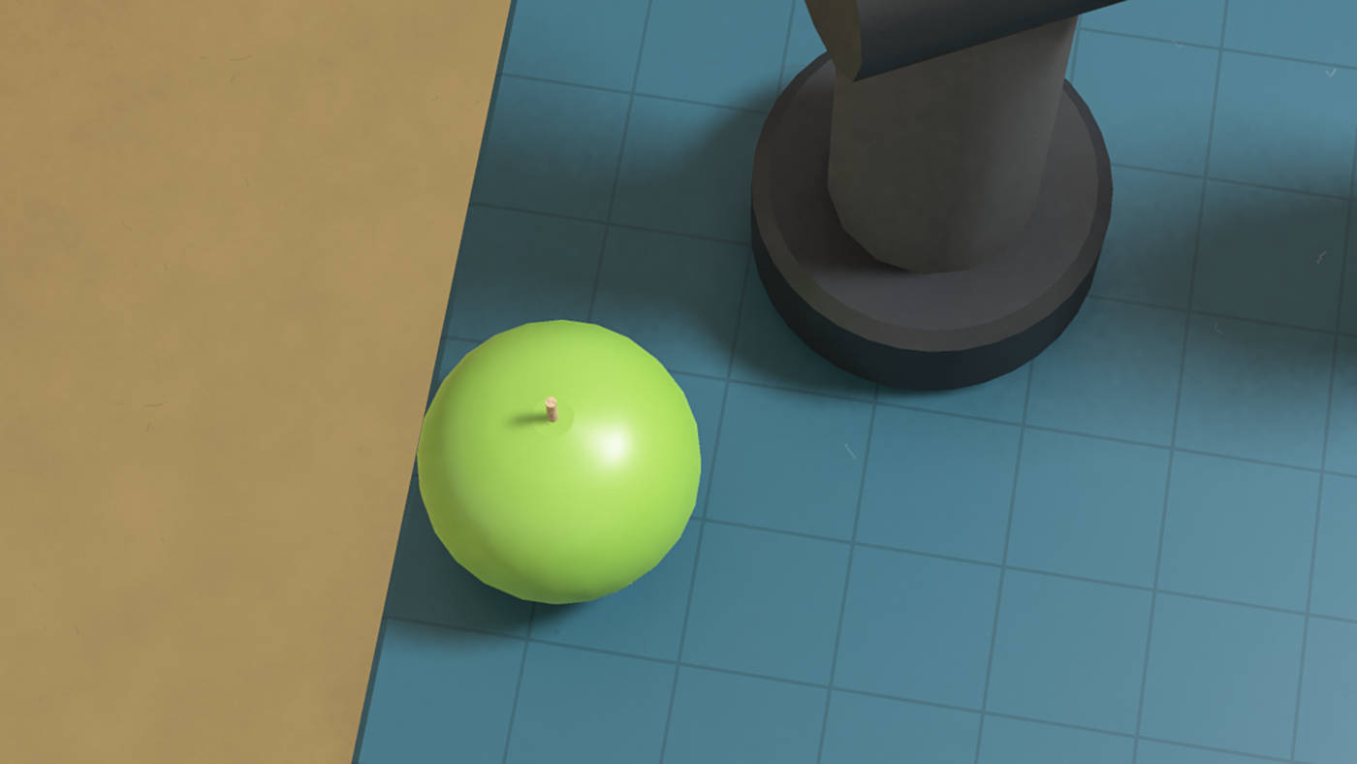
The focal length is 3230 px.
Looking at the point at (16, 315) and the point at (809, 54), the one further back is the point at (16, 315).
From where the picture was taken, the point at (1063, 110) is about 0.796 m away.
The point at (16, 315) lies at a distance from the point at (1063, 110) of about 0.922 m.
